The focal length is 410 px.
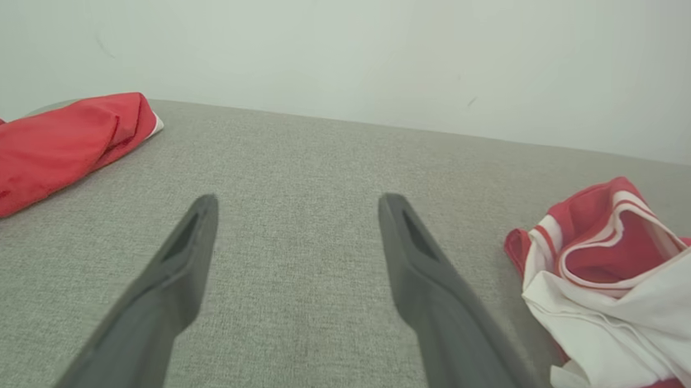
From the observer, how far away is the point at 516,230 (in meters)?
0.295

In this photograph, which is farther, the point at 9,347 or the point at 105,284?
the point at 105,284

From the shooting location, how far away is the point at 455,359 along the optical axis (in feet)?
0.226

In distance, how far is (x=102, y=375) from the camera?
0.055 metres

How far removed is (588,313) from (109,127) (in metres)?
0.352

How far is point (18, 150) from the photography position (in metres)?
0.256

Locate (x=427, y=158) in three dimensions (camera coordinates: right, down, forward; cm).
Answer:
(8.0, -3.5, 40.6)

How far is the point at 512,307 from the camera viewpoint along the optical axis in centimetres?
25.5

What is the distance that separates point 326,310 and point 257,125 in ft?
0.842

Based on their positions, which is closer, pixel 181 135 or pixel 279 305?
pixel 279 305

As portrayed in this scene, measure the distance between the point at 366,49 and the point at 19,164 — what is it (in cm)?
48.0

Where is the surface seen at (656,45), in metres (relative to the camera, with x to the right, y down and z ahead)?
(0.471, -0.226, 0.644)

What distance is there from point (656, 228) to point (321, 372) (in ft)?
0.648

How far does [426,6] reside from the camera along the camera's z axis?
0.582m

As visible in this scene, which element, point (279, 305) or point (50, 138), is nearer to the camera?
point (279, 305)

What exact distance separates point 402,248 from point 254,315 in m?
0.149

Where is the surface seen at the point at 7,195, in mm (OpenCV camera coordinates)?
(-226, 1, 235)

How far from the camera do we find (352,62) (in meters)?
0.608

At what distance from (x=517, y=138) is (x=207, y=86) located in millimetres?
513

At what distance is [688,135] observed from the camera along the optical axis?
0.725 m

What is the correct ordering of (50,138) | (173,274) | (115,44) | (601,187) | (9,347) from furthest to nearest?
1. (115,44)
2. (50,138)
3. (601,187)
4. (9,347)
5. (173,274)

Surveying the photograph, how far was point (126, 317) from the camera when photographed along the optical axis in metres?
0.064

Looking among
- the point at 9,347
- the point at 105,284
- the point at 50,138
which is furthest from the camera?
the point at 50,138
